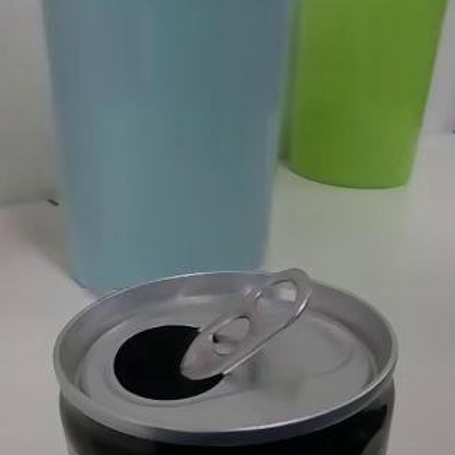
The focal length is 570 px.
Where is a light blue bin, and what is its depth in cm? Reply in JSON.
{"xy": [168, 74], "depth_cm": 31.4}
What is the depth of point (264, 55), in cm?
33.4
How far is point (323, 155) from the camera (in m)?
0.646
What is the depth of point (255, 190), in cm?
37.8
